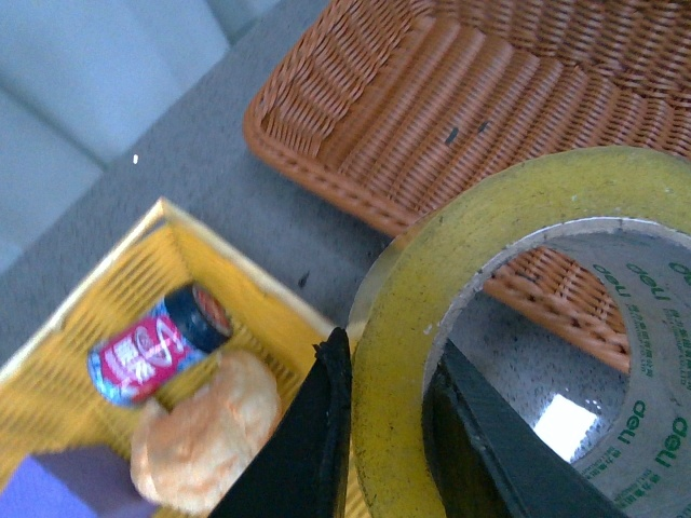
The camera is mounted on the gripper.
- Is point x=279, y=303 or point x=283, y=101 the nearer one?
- point x=279, y=303
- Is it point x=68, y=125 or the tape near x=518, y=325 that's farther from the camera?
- point x=68, y=125
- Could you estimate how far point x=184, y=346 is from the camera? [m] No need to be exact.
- 0.26 m
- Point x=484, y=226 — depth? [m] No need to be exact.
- 0.09 m
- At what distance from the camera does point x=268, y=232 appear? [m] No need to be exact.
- 0.33 m
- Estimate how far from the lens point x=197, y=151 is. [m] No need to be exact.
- 0.37 m
